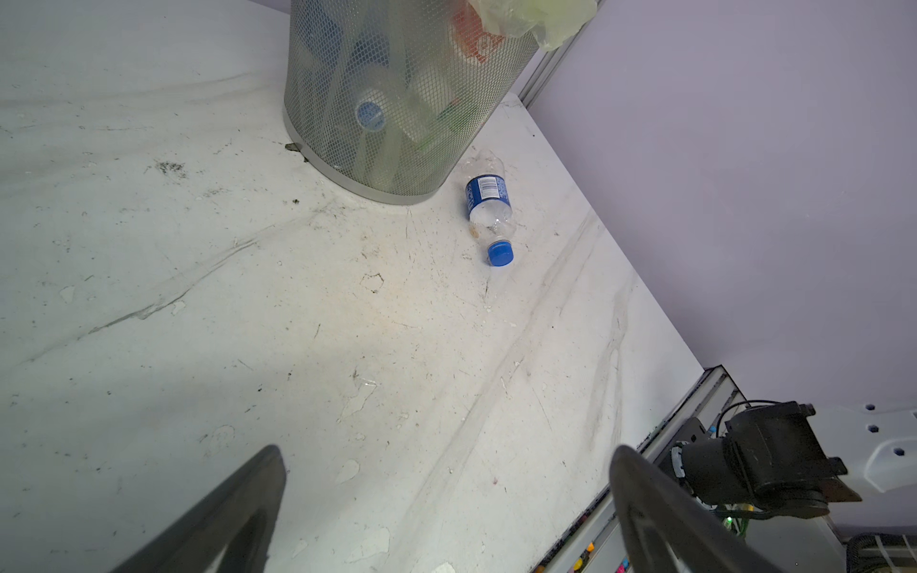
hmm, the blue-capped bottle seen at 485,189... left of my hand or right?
Right, that's it.
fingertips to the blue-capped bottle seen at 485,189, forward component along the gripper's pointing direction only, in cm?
36.6 cm ahead.
